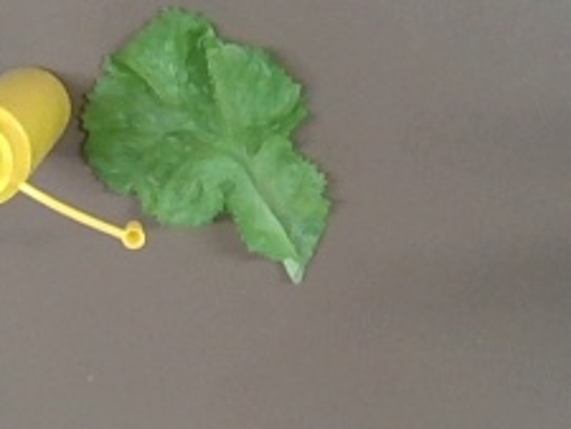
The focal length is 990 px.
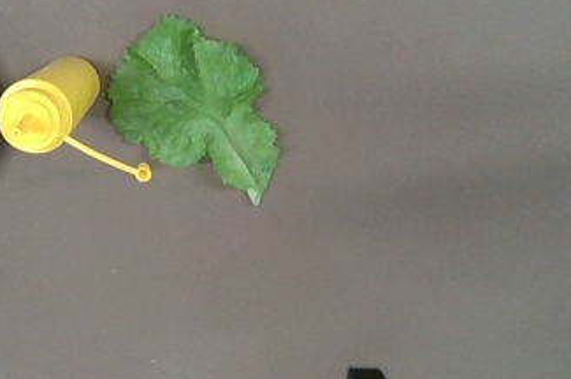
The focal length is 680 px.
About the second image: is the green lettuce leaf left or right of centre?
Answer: left
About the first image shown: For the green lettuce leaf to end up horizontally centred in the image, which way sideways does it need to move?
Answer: right
